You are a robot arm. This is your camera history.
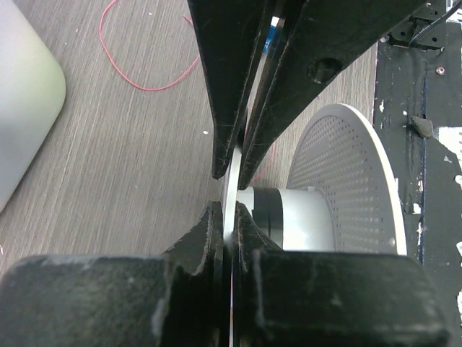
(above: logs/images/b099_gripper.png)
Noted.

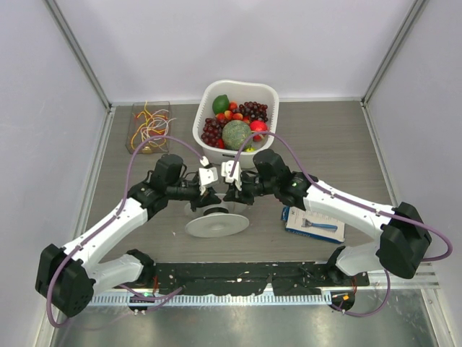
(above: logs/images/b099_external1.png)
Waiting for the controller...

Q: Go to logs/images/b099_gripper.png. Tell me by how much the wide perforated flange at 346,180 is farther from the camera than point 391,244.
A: 4.0 cm
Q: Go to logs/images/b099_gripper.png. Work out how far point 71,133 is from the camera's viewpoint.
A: 31.3 cm
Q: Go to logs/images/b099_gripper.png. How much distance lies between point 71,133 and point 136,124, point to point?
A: 7.2 cm
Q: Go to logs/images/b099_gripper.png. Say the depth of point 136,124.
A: 31.9 cm
